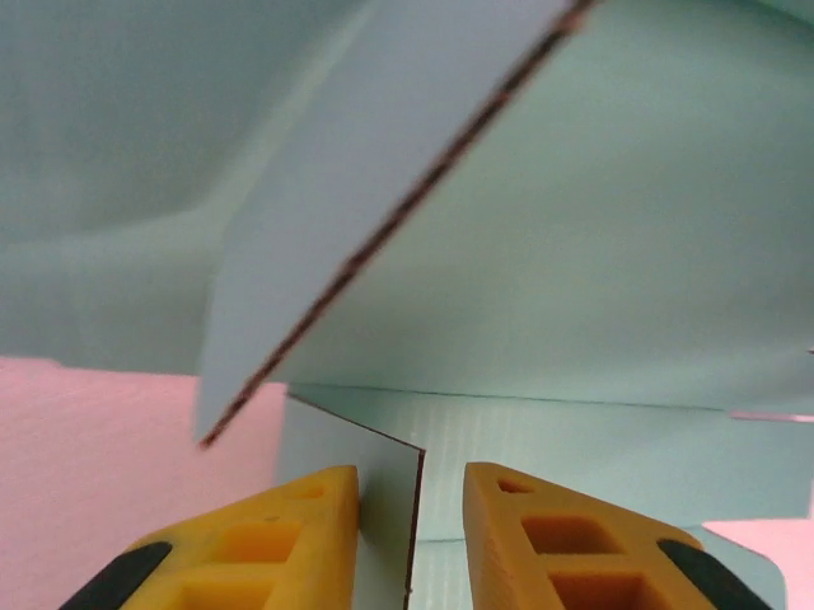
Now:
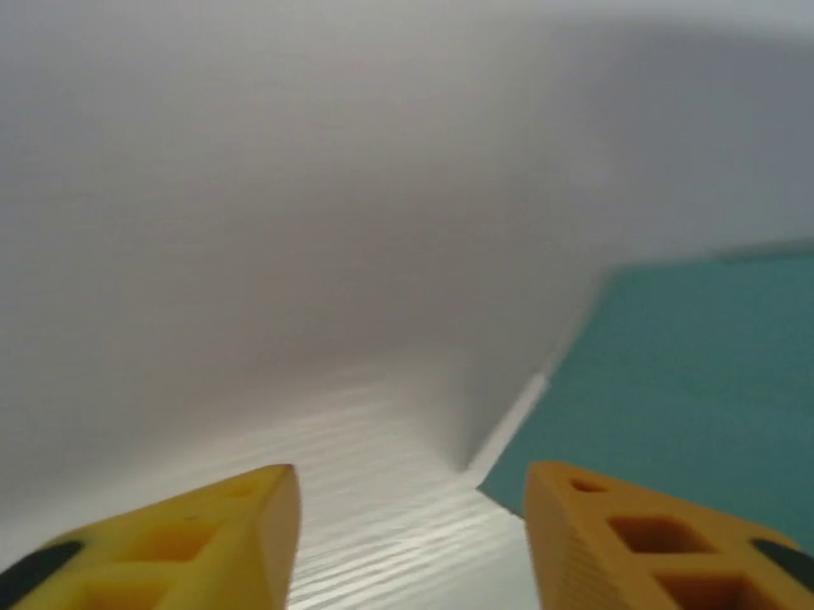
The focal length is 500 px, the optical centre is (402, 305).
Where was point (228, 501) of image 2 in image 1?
on the gripper
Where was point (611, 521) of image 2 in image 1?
on the gripper
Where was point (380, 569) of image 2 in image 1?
out of view
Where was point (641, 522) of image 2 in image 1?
on the gripper
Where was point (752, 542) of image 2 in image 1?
on the gripper
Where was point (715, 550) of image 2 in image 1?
on the gripper
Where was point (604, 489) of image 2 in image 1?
on the gripper
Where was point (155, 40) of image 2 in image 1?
out of view
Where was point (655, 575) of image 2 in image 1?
on the gripper
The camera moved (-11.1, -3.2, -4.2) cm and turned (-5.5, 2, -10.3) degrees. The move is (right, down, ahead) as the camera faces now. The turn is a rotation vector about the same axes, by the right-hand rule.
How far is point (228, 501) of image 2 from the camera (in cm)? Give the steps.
Match in image 1: it moves with the camera, so can't triangulate
Depth ≈ 7.5 cm
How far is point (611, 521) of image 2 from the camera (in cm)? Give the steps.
Match in image 1: it moves with the camera, so can't triangulate
Depth ≈ 6.9 cm
